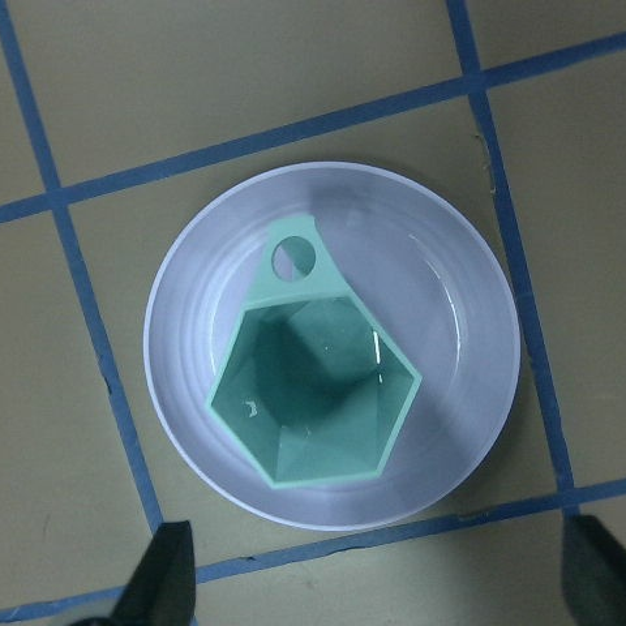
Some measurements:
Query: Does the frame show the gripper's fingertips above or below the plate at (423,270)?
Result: Below.
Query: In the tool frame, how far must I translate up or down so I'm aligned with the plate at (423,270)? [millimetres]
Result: Up 62 millimetres.
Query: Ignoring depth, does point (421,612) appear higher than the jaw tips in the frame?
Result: No.
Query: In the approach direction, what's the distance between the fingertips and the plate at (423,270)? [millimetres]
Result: 180 millimetres.
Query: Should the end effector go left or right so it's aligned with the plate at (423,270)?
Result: Right.
